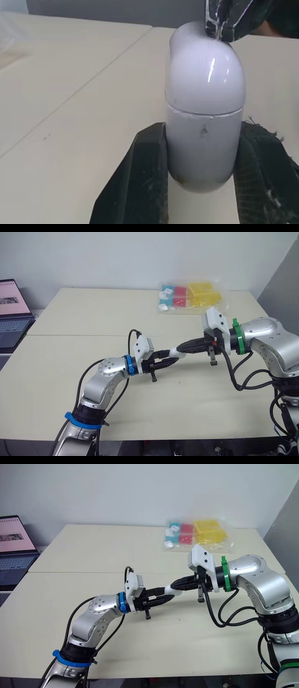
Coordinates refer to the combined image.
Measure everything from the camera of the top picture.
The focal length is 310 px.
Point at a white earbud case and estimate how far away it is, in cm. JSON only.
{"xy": [204, 117], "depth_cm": 7.2}
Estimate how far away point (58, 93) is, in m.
0.377
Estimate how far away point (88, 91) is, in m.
0.381
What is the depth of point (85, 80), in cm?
40.4
